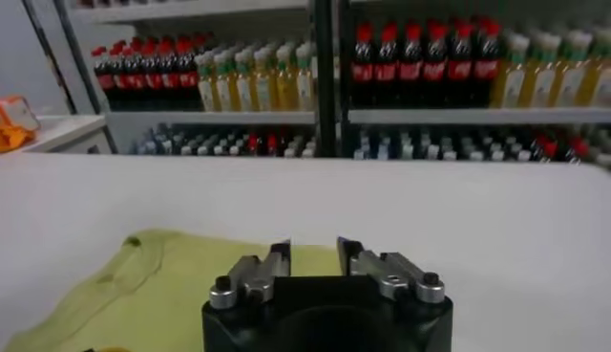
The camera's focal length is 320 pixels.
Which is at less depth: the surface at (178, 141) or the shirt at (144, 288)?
The shirt at (144, 288).
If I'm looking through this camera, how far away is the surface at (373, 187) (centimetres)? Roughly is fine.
49 centimetres.
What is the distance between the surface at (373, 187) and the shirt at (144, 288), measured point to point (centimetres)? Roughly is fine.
33 centimetres.
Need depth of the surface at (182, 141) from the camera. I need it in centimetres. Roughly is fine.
132 centimetres.
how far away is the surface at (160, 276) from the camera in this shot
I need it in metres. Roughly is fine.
0.36 metres.
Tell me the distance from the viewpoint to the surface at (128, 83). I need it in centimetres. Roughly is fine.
118 centimetres.
